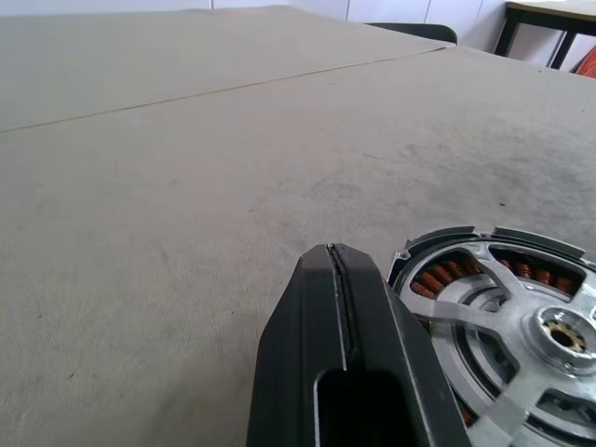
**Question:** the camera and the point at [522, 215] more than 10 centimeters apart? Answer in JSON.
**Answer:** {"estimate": true}

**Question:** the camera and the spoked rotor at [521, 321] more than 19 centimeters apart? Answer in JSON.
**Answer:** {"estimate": false}

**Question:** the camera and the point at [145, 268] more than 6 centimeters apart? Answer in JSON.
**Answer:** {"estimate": true}

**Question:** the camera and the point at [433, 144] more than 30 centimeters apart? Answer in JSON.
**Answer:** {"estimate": false}

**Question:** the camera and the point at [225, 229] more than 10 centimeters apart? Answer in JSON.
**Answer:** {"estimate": true}

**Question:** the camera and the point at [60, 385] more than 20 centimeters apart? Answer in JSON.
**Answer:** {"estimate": false}

